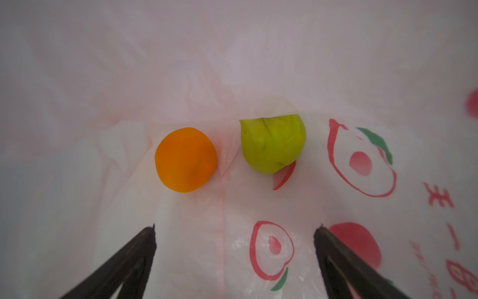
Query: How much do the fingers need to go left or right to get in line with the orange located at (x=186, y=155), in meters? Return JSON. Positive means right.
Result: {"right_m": -0.054}
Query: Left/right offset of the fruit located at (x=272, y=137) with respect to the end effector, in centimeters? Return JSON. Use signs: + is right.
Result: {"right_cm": 3.7}
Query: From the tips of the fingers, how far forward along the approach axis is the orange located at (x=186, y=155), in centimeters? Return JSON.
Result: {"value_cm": 9.8}
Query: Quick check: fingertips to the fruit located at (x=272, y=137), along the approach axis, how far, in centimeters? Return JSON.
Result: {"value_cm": 8.7}
